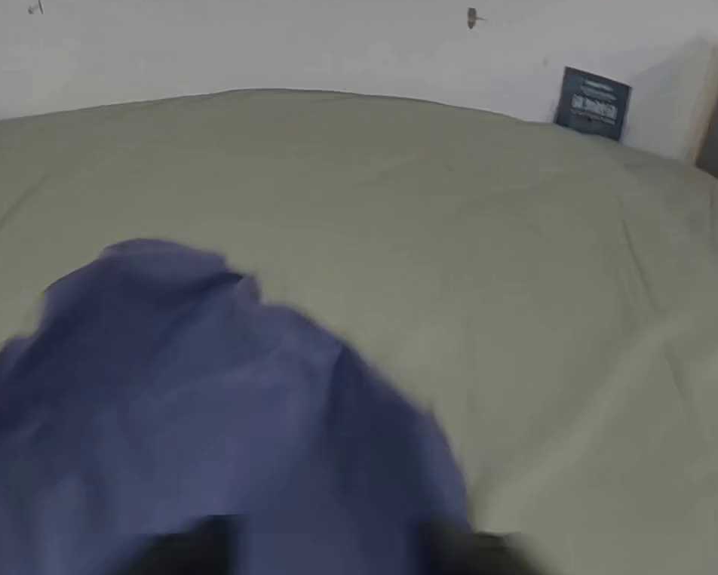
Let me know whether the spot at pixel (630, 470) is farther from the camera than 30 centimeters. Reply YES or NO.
NO
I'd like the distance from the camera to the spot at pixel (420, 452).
20.3 centimeters
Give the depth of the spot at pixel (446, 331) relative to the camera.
28.1 centimeters
